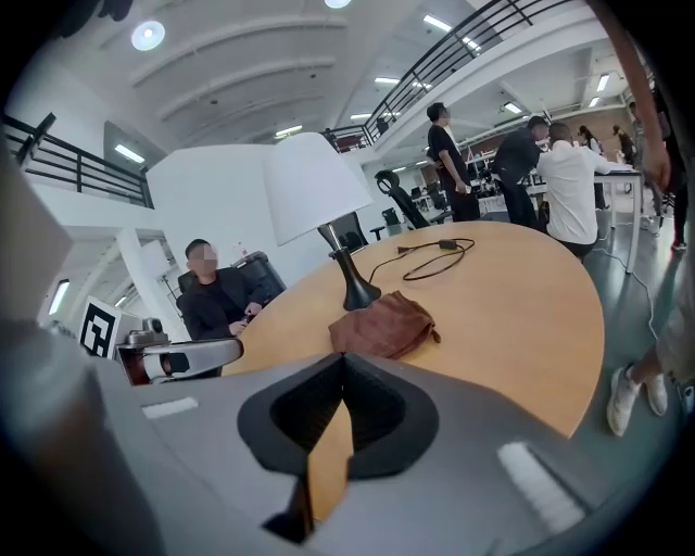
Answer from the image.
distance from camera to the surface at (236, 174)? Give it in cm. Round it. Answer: Looks like 209 cm.
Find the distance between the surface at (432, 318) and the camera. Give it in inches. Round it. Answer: Roughly 9 in.
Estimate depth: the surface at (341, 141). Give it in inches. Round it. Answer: Roughly 159 in.
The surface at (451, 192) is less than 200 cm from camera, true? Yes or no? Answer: Yes.
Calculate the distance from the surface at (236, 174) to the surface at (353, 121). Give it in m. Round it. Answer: 4.47 m
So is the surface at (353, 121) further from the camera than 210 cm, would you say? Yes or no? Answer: Yes.
